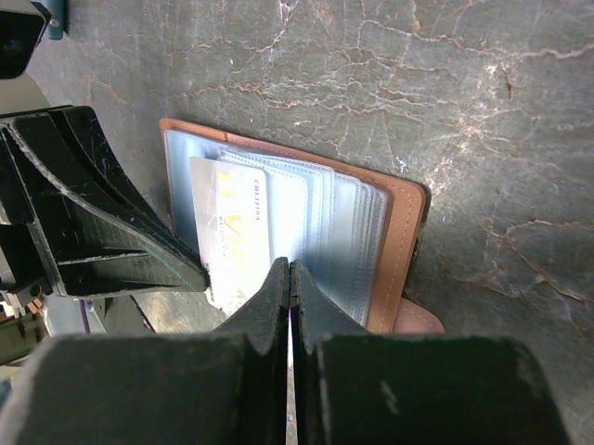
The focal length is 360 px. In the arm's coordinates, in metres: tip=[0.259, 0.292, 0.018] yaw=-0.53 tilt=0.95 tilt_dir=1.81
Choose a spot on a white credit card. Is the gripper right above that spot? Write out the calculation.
White credit card: pixel (227, 190)
Where the gripper would land: (311, 258)
Offset right in the image ≈ -0.038 m
Offset up in the image ≈ 0.027 m
Image right, in the arm's axes = (cos(yaw), sin(yaw)) = (cos(-0.53), sin(-0.53)) = (0.863, -0.506)
Image up, in the arm's axes = (-sin(yaw), cos(yaw)) = (0.506, 0.863)
Move = offset right × image right + offset up × image up = -0.038 × (0.863, -0.506) + 0.027 × (0.506, 0.863) = (-0.019, 0.043) m
New position = tip + move = (0.259, 0.292) + (-0.019, 0.043) = (0.240, 0.335) m
Length of the move = √((-0.019)² + 0.043²) = 0.047 m
Lined up (within 0.02 m)? 0.047 ≥ 0.02, so no
